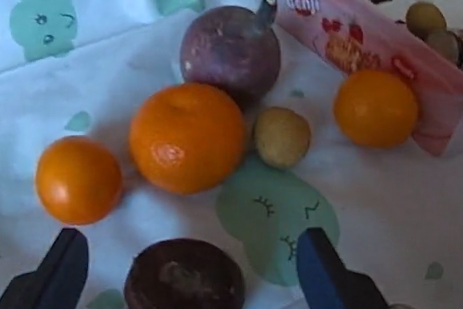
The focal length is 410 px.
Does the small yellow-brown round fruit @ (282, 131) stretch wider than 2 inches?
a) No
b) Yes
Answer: a)
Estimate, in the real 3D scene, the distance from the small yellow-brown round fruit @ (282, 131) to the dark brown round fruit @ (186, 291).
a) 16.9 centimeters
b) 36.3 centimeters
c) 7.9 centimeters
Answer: c)
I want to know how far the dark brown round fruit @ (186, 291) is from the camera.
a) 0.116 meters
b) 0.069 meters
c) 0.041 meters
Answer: a)
